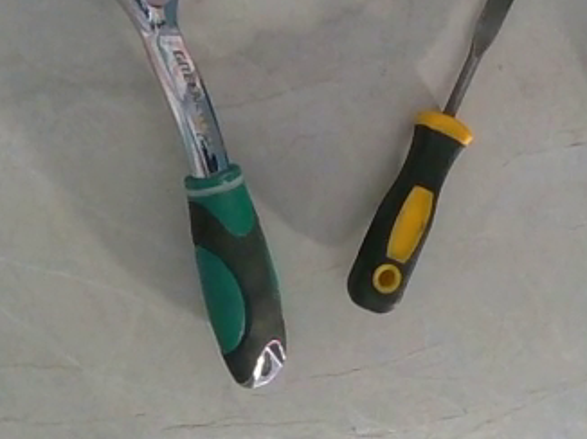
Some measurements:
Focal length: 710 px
1. If a sheet were pulled sideways across the picture so it covered the ratchet @ (186,99) before the file @ (456,117), which side would it come from, right or left?
left
2. As a diptych made by cutting this image in two, which panel omits the ratchet @ (186,99), left or right?
right
